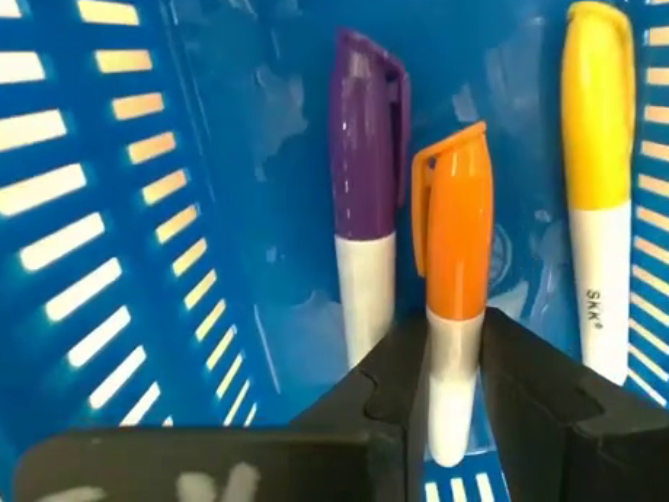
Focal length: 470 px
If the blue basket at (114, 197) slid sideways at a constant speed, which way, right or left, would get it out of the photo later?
right
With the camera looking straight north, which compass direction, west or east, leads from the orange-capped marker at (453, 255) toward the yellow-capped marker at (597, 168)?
east
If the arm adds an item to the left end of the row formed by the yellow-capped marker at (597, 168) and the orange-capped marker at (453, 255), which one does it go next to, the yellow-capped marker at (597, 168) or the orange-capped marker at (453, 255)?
the orange-capped marker
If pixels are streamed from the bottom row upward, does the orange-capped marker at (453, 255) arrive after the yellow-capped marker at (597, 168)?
no
